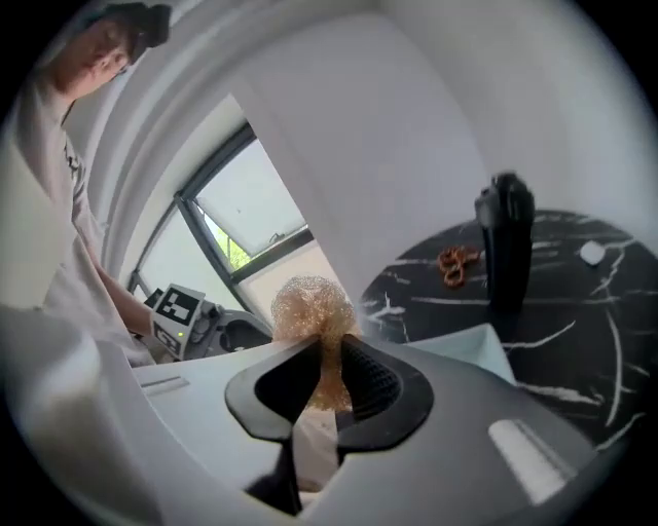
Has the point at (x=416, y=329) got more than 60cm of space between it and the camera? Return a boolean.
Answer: False
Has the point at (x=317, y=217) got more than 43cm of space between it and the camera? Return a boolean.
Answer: True
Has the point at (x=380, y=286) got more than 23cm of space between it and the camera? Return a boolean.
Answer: True
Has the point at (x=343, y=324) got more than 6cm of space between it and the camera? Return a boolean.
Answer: True
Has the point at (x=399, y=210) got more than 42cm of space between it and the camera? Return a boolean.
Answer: True
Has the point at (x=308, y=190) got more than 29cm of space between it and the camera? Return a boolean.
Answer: True
